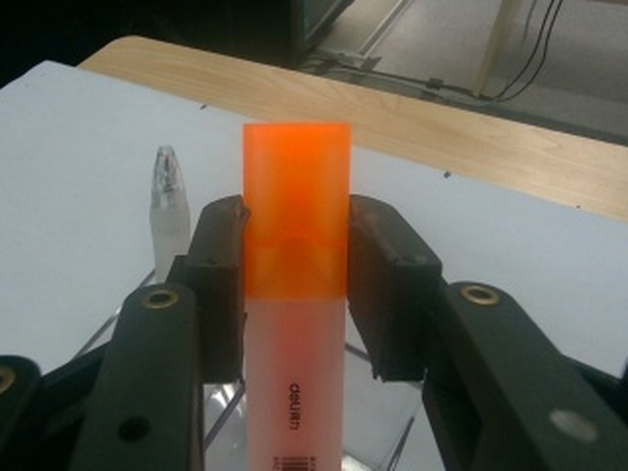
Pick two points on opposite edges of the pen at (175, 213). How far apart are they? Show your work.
Actual span ~ 1.1 cm
Edges: (150, 213), (189, 213)
Span in the image = 189 - 150 = 39 px
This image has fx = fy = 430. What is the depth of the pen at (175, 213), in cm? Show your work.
Depth = focal length * actual span / span in the image = 430 * 1.1 / 39 = 12.1 cm
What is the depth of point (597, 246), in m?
0.24
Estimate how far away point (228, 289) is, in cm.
7.7
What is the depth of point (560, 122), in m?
1.33
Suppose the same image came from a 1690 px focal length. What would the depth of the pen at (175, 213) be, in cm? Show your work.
Depth = focal length * actual span / span in the image = 1690 * 1.1 / 39 = 47.7 cm
